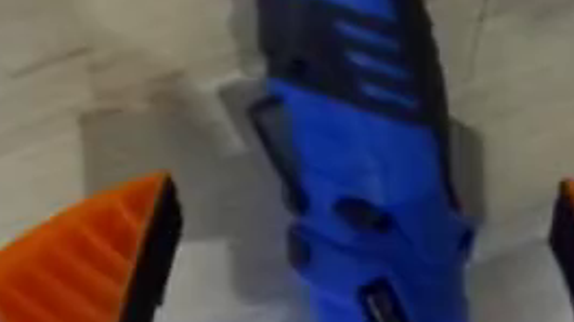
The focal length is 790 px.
<question>How much distance lies between pixel 419,277 and the screwdriver located at 362,191, point to point? [mm] Answer in a sentence.</question>
<answer>Measured in 3D, the distance from pixel 419,277 to the screwdriver located at 362,191 is 31 millimetres.</answer>
<question>How far does the camera sit from pixel 421,260? [mm] Answer in a sentence.</question>
<answer>The z-distance from the camera to pixel 421,260 is 222 millimetres.</answer>
<question>What's the z-distance of the screwdriver located at 362,191 from the camera? [mm] Answer in a sentence.</question>
<answer>In this image, the depth of the screwdriver located at 362,191 is roughly 216 millimetres.</answer>
<question>depth from camera for pixel 289,182
[mm] Answer in a sentence.</question>
<answer>The camera depth at pixel 289,182 is 226 millimetres.</answer>
<question>How far is pixel 412,59 located from pixel 289,182? [mm] Answer in a sentence.</question>
<answer>Pixel 412,59 and pixel 289,182 sit about 50 millimetres from each other.</answer>
<question>How far away does pixel 412,59 sit from the point where this was shot? [mm] Answer in a sentence.</question>
<answer>From the lens, pixel 412,59 is about 208 millimetres away.</answer>
